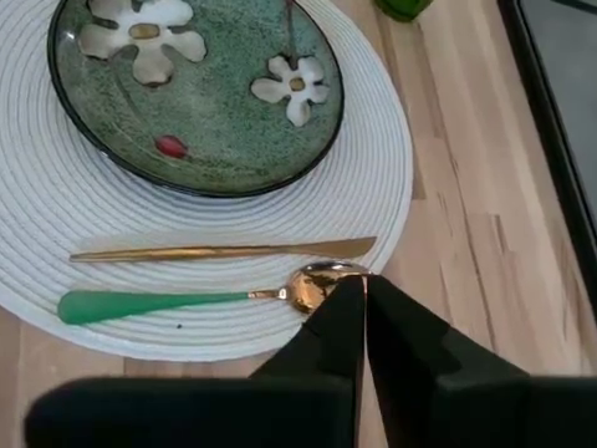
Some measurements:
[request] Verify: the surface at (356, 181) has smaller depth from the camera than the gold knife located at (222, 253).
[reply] No.
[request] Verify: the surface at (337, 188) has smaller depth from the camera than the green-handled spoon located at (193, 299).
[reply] No.
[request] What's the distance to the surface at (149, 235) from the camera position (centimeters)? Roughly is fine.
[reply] I'd say 28 centimeters.
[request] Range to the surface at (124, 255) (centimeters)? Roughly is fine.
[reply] Looks like 27 centimeters.
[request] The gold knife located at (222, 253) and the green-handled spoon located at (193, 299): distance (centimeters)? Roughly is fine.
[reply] It's about 4 centimeters.
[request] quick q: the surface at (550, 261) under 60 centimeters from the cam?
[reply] Yes.
